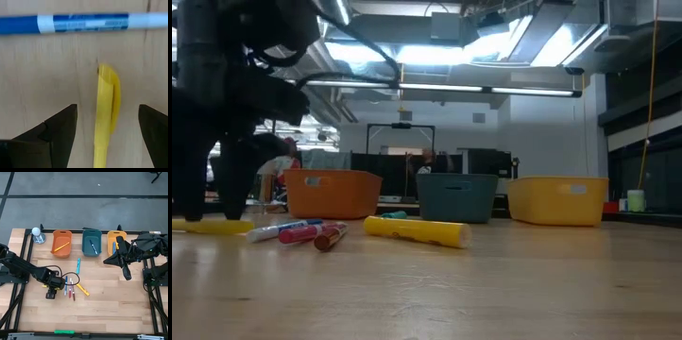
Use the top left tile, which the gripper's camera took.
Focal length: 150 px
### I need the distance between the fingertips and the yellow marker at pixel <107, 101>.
0.9 cm

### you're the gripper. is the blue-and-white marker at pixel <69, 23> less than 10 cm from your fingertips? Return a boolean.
true

